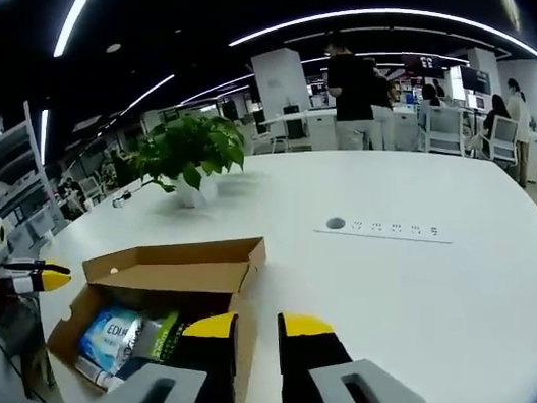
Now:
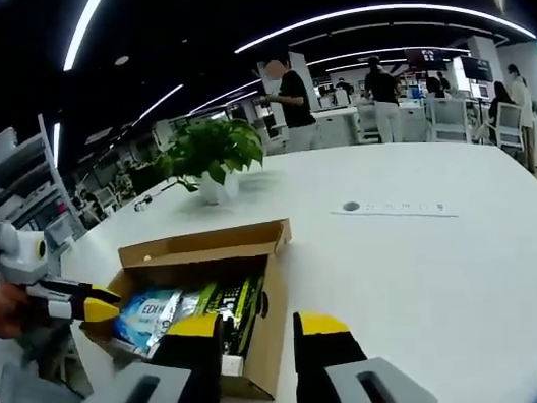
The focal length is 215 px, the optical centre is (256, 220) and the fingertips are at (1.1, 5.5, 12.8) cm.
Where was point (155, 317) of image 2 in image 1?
[118, 339]
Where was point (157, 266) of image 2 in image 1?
[121, 283]
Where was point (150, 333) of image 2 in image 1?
[113, 357]
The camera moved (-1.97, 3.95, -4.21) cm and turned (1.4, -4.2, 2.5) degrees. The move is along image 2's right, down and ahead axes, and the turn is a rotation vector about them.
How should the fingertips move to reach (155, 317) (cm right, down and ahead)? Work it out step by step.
Same point in image 1: (118, 339)
Lens distortion: too large to triangulate
Depth: about 28.8 cm
Right of the camera: about -16.0 cm
Down from the camera: about 15.4 cm
From the fingertips = (right, down, depth) - fingertips = (-16.0, 15.4, 28.8) - (1.1, 5.5, 12.8) = (-17.1, 9.9, 16.0) cm
Between the fingers? no
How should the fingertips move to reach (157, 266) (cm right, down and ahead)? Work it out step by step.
Same point in image 1: (121, 283)
Lens distortion: too large to triangulate
Depth: about 31.4 cm
Right of the camera: about -16.0 cm
Down from the camera: about 7.4 cm
From the fingertips = (right, down, depth) - fingertips = (-16.0, 7.4, 31.4) - (1.1, 5.5, 12.8) = (-17.1, 1.9, 18.6) cm
Between the fingers? no
